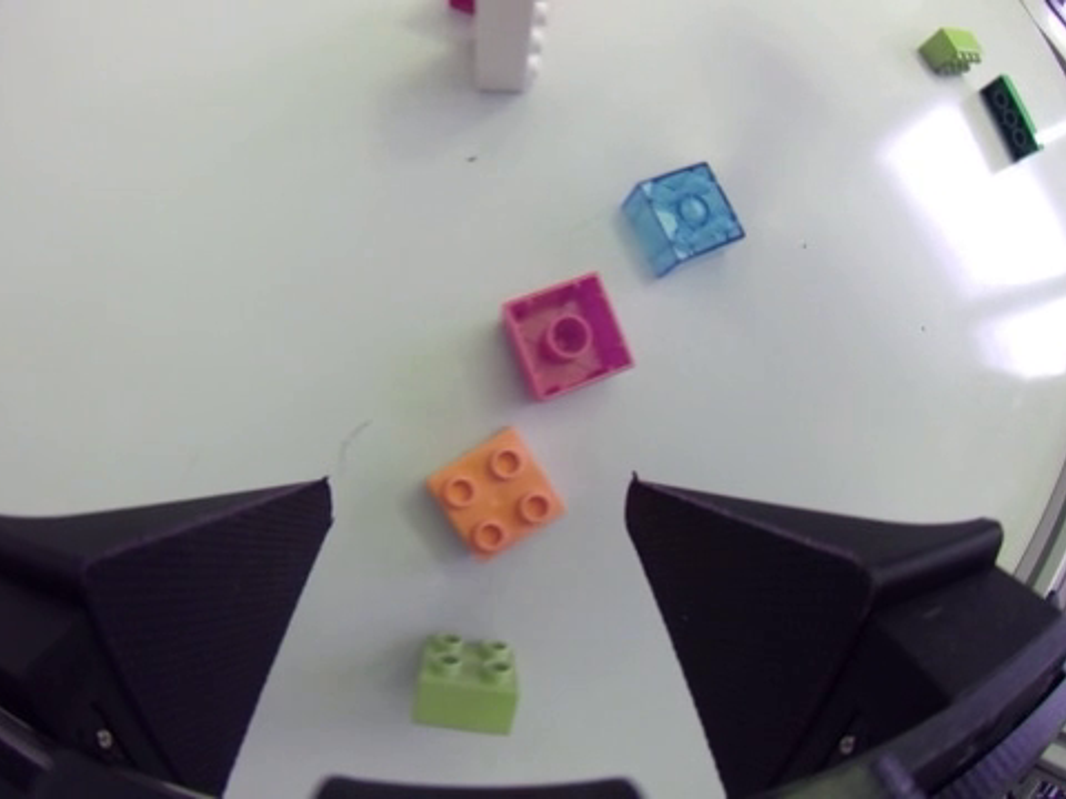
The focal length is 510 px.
Operator: Calculate the distance from the red small brick at column 567, row 336 to the lime small brick at column 469, row 680. Round it.
Robot: About 11 cm.
Operator: How much is the width of the orange small brick at column 496, row 489? Round it.
Robot: About 3 cm.
